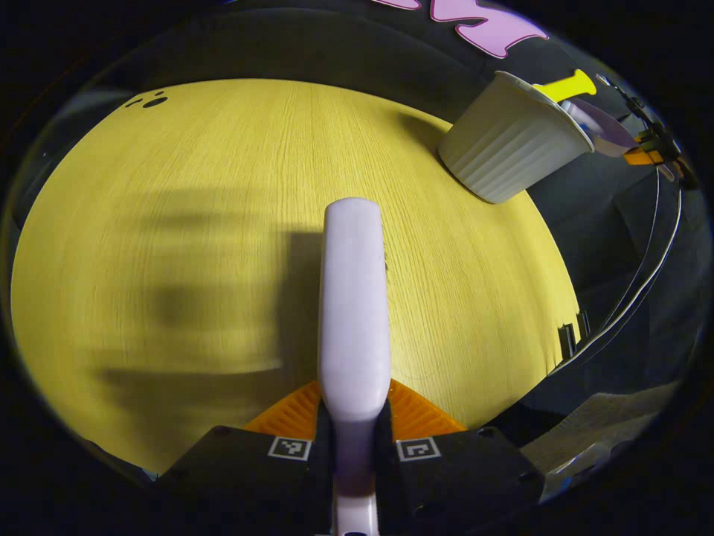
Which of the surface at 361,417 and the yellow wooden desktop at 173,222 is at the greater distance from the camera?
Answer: The yellow wooden desktop at 173,222
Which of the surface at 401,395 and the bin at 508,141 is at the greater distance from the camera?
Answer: The bin at 508,141
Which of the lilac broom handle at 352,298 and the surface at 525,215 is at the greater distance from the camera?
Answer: The surface at 525,215
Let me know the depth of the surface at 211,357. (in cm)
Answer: 12.8 centimetres
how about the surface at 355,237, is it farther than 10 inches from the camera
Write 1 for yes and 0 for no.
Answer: 0
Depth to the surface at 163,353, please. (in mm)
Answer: 114 millimetres
